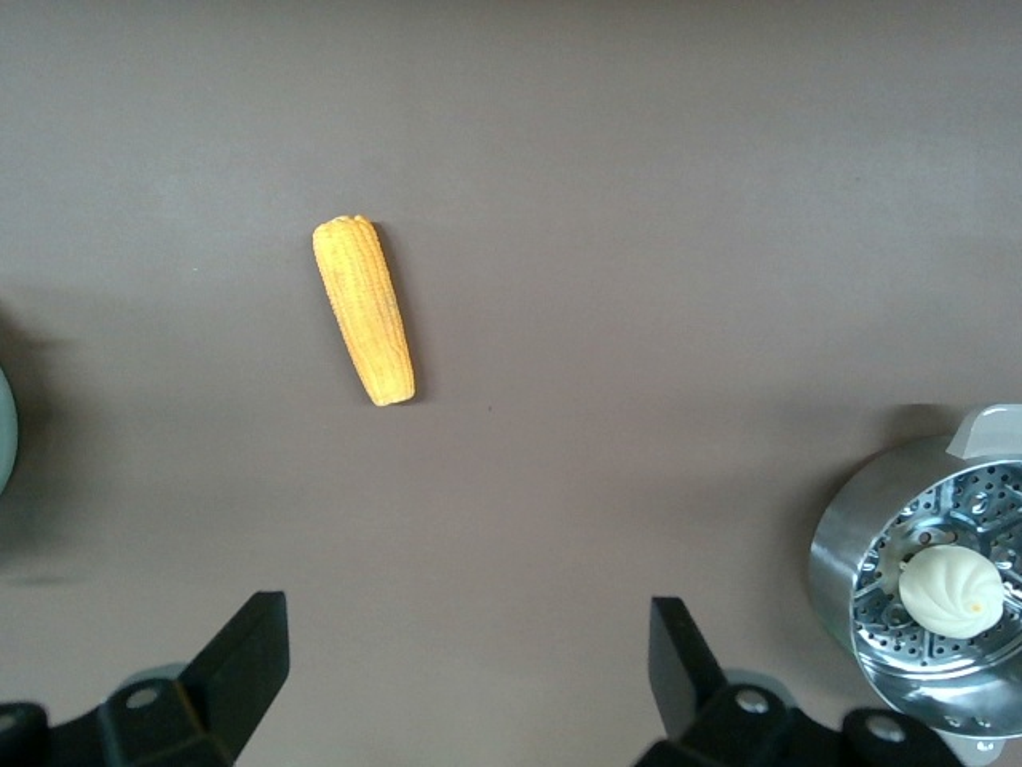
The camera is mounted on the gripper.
**Question:** What's the minimum gripper opening that fits around the corn?
[A] 2 centimetres [B] 5 centimetres [C] 22 centimetres [D] 10 centimetres
**Answer:** B

**Question:** What's your best estimate of how long the corn is?
[A] 8 centimetres [B] 5 centimetres [C] 15 centimetres
**Answer:** C

**Question:** What is the distance between the camera and the perforated steel steamer bowl at (920, 667)?
[A] 36 centimetres [B] 57 centimetres
**Answer:** B

